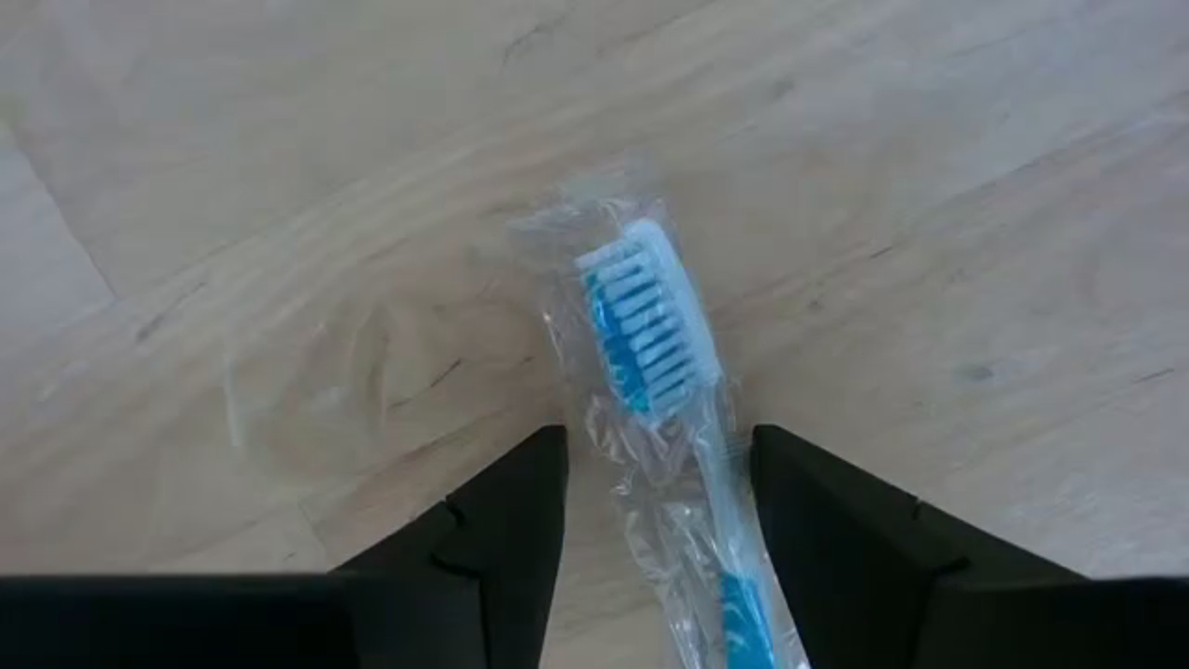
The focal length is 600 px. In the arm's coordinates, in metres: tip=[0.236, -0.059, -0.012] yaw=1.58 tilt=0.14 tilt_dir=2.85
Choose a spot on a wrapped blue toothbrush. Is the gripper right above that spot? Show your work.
Wrapped blue toothbrush: at (649, 344)
Where the gripper would land: (654, 445)
Offset right in the picture ≈ -0.003 m
Offset up in the picture ≈ 0.022 m
Picture right, in the arm's axes = (cos(yaw), sin(yaw)) = (cos(1.58), sin(1.58)) = (-0.009, 1.000)
Picture up, in the arm's axes = (-sin(yaw), cos(yaw)) = (-1.000, -0.009)
Move = offset right · picture right + offset up · picture up = -0.003 · (-0.009, 1.000) + 0.022 · (-1.000, -0.009) = (-0.022, -0.003) m
Goal = tip + move = (0.236, -0.059) + (-0.022, -0.003) = (0.214, -0.062) m
Length of the move = √((-0.022)² + (-0.003)²) = 0.022 m
Lined up (within 0.02 m)? 0.022 ≥ 0.02, so no
